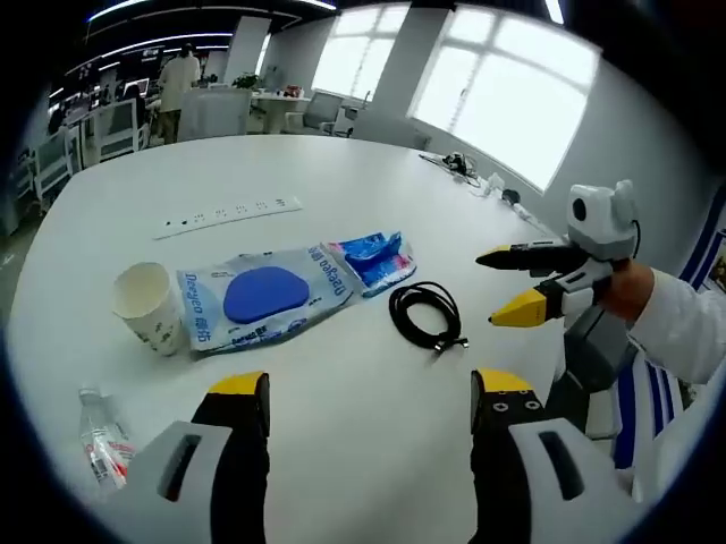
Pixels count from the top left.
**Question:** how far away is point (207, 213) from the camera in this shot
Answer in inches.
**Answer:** Approx. 13.8 in.

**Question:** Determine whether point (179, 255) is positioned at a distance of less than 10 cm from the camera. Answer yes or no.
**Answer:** No.

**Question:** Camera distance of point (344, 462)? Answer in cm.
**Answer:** Approx. 16.6 cm.

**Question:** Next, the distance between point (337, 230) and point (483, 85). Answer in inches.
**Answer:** Approx. 97.0 in.

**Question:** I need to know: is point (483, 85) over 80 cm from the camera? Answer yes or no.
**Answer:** Yes.

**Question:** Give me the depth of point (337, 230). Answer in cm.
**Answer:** Approx. 43.3 cm.

